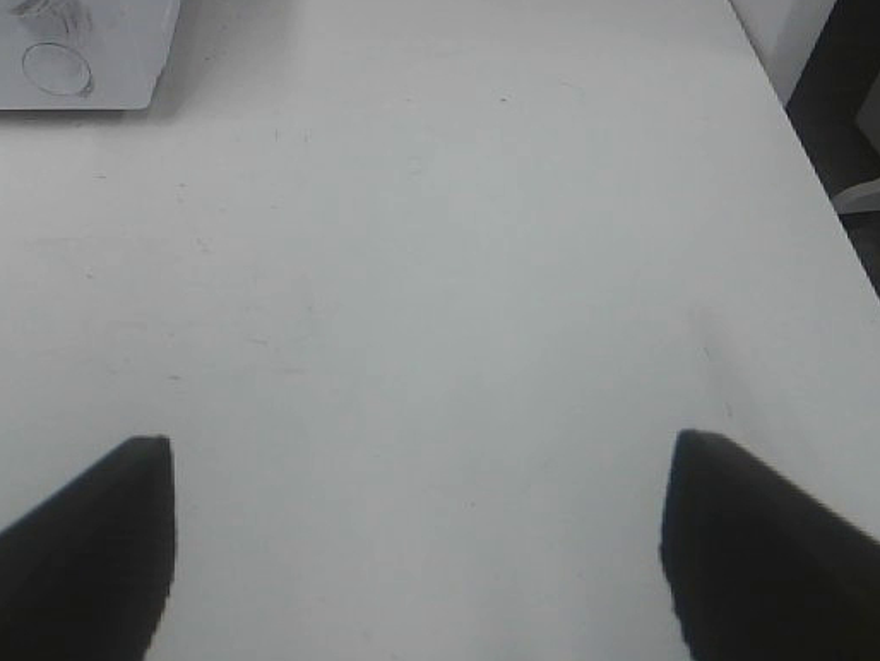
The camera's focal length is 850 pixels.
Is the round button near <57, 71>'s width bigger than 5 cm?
nope
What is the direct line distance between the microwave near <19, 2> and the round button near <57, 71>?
about 5.7 cm
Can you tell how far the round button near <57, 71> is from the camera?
about 48.6 cm
